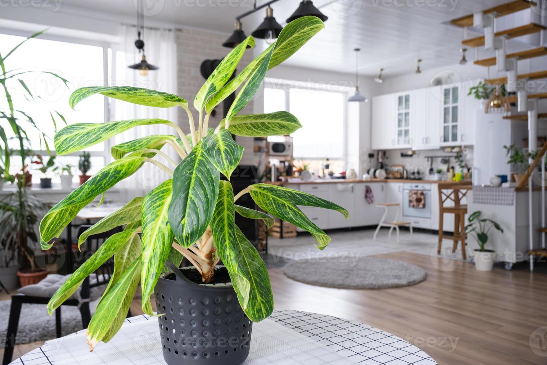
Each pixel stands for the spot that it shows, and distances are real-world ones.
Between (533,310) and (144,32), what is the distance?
4.68 meters

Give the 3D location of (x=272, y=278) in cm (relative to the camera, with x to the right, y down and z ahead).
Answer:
(-1, 90, 417)

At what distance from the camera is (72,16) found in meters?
4.79

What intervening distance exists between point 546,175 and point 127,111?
4536 mm

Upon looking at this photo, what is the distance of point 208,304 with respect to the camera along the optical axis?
0.77 metres

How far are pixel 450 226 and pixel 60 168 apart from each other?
5339mm

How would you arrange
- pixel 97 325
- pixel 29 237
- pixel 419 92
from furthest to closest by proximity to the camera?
pixel 419 92 → pixel 29 237 → pixel 97 325

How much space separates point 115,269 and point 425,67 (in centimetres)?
754

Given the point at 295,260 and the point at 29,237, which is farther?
the point at 295,260

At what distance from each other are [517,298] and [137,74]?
4.34 m

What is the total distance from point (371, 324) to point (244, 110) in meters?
3.34

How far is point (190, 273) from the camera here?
883 millimetres

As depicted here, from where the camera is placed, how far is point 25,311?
10.6 ft

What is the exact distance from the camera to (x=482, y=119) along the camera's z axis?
6.18 m

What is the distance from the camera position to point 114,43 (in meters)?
5.30

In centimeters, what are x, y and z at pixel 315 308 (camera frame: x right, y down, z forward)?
(31, 92, 328)

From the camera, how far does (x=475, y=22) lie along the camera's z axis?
4.87 meters

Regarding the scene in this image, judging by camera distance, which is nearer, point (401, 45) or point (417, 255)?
point (417, 255)

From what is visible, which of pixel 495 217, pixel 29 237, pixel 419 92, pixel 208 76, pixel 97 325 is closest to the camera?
pixel 97 325

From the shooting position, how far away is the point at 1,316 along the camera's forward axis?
10.2 feet

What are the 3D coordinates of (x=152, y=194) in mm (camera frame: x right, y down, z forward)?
(-182, 18, 671)

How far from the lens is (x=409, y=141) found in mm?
7668

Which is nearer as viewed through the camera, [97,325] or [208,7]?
[97,325]
